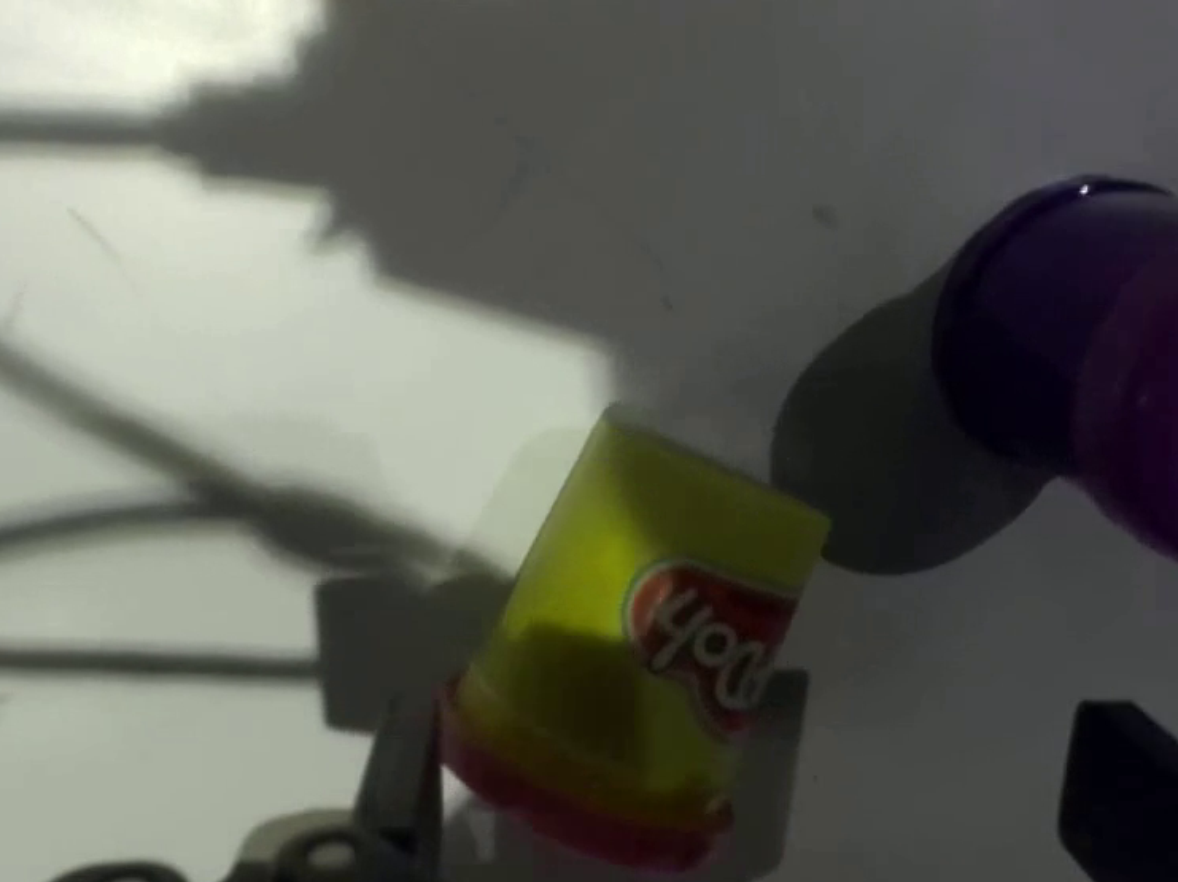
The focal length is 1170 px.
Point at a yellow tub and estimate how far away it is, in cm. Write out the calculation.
Position in the image: (630, 644)
Opposite edges: (548, 839), (727, 465)
Size in the image = sqrt((727 - 548)^2 + (839 - 465)^2) = 415 px
Real size ≈ 5.8 cm
Distance = focal length * real size / size in the image = 1170 * 5.8 / 415 = 16.4 cm
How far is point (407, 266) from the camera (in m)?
0.18
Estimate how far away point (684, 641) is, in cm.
16.1
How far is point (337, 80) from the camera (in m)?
0.17
